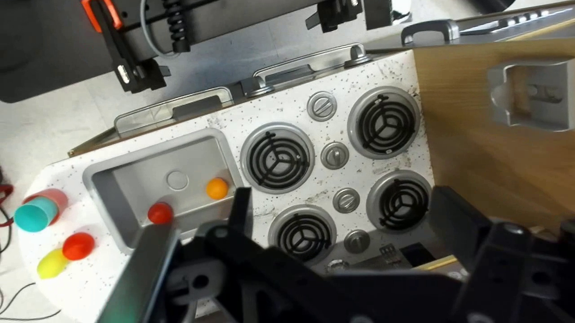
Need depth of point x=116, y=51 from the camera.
Maybe 0.355 m.

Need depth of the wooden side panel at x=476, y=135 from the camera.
Maybe 0.466 m.

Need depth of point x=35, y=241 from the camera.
Maybe 0.578 m.

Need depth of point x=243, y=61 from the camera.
Maybe 1.060 m.

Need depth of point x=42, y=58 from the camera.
Maybe 0.376 m.

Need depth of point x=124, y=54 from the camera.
Maybe 0.364 m.

